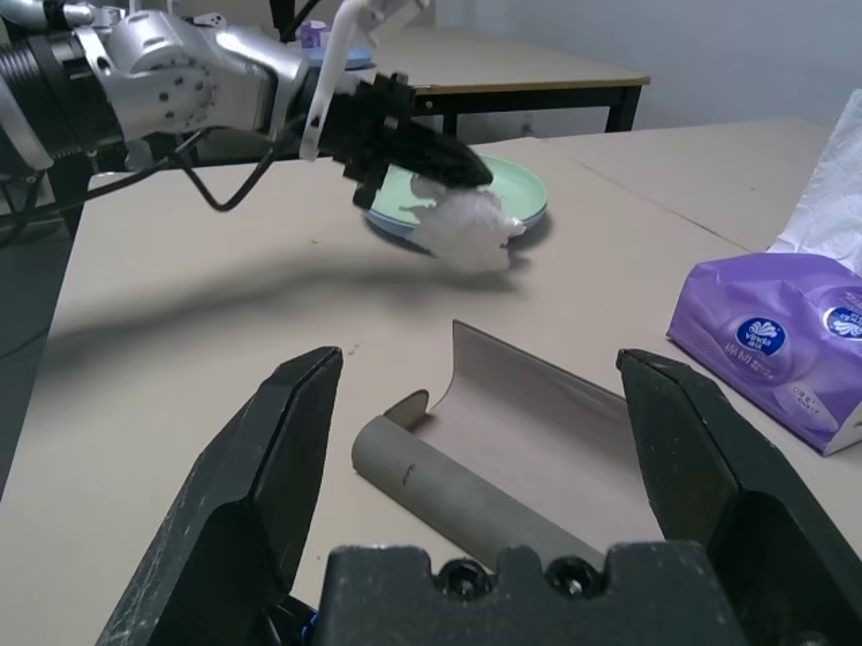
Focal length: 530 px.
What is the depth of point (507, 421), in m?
0.294
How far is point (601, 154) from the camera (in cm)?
76.1
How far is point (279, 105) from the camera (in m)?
0.323
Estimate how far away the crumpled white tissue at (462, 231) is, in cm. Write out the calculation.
True span ≈ 6.4 cm
Edge pixels: (455, 269), (470, 189)
Span in pixels = √((470 - 455)² + (269 - 189)²) = 81 px
Depth = focal length · true span / span in pixels = 530 · 6.4 / 81 = 41.9 cm
